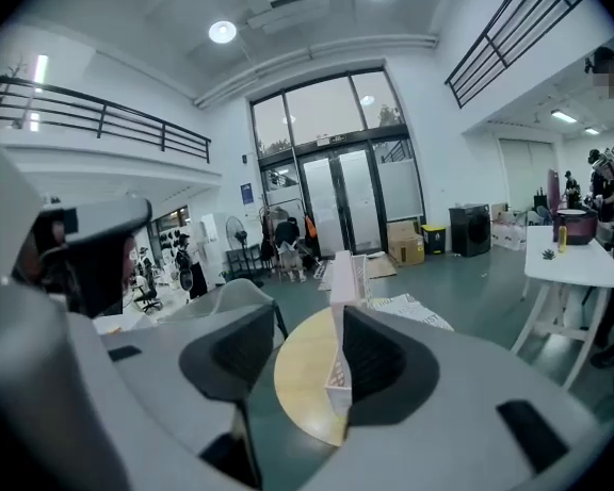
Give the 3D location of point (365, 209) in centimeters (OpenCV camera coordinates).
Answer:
(117.2, -72.1, 305.9)

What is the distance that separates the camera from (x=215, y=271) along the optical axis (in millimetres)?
3377

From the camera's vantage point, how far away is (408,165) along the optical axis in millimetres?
2629

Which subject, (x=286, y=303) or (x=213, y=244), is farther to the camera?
(x=213, y=244)

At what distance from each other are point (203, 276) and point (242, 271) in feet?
3.45

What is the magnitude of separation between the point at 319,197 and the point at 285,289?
1.93 m

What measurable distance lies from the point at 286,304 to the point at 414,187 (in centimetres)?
315.2

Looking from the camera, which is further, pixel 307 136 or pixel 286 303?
pixel 307 136

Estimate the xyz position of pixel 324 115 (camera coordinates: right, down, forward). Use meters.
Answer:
(0.363, -2.783, 2.800)

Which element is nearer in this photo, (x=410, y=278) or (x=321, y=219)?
(x=410, y=278)

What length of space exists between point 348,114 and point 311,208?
86.31 inches

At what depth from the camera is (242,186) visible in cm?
323.4

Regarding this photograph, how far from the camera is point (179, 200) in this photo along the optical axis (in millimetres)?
3823

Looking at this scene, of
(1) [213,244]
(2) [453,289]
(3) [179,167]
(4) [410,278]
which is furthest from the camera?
(1) [213,244]

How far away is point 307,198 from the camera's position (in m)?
3.30

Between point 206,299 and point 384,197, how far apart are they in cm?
399.4

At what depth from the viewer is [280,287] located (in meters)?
2.69

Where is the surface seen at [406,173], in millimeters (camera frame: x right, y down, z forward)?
(1993, -1419, 2681)

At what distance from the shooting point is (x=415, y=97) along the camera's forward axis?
1.98m

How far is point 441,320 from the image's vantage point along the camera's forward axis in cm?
39.4

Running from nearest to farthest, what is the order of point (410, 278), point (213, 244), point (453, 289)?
point (453, 289) → point (410, 278) → point (213, 244)

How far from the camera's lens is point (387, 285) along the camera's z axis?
1992 millimetres

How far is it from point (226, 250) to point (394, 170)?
13.009ft
